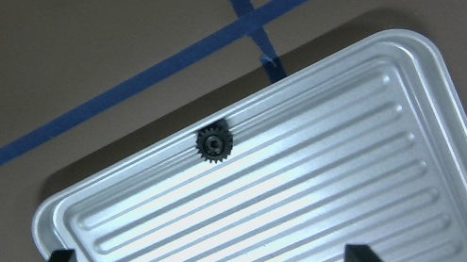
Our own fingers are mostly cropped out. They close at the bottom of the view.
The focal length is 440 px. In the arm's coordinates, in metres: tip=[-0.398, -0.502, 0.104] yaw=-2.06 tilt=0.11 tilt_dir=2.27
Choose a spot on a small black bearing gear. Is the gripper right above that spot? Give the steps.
Small black bearing gear: at (214, 139)
Where the gripper would land: (202, 157)
Error right in the image ~ 0.007 m
Error up in the image ~ 0.014 m
Image right, in the arm's axes = (cos(yaw), sin(yaw)) = (cos(-2.06), sin(-2.06)) = (-0.470, -0.883)
Image up, in the arm's axes = (-sin(yaw), cos(yaw)) = (0.883, -0.470)
Move = error right * image right + error up * image up = 0.007 * (-0.470, -0.883) + 0.014 * (0.883, -0.470) = (0.009, -0.013) m
New position = tip + move = (-0.398, -0.502) + (0.009, -0.013) = (-0.389, -0.515) m
Distance to move = sqrt(0.009**2 + (-0.013)**2) = 0.016 m
Lined up (within 0.02 m)? 0.016 < 0.02, so yes
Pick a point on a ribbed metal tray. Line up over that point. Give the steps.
Ribbed metal tray: at (355, 153)
Where the gripper would land: (202, 157)
Error right in the image ~ 0.089 m
Error up in the image ~ 0.002 m
Image right, in the arm's axes = (cos(yaw), sin(yaw)) = (cos(-2.06), sin(-2.06)) = (-0.470, -0.883)
Image up, in the arm's axes = (-sin(yaw), cos(yaw)) = (0.883, -0.470)
Move = error right * image right + error up * image up = 0.089 * (-0.470, -0.883) + 0.002 * (0.883, -0.470) = (-0.040, -0.080) m
New position = tip + move = (-0.398, -0.502) + (-0.040, -0.080) = (-0.438, -0.582) m
Distance to move = sqrt((-0.040)**2 + (-0.080)**2) = 0.089 m
Lined up before moving (within 0.02 m)? 0.089 >= 0.02, so no
